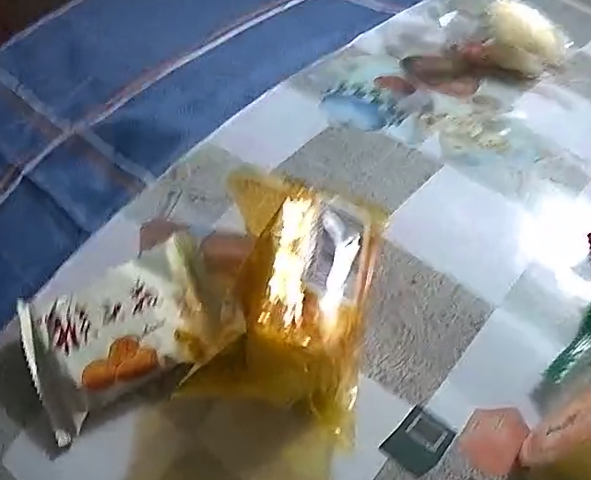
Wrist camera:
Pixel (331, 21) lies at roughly 0.39 meters from the camera.
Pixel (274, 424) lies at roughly 0.21 meters from the camera.
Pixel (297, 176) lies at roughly 0.29 meters from the camera.
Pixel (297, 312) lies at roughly 0.19 meters from the camera.
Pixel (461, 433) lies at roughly 0.20 meters from the camera.
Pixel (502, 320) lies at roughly 0.23 meters from the camera.
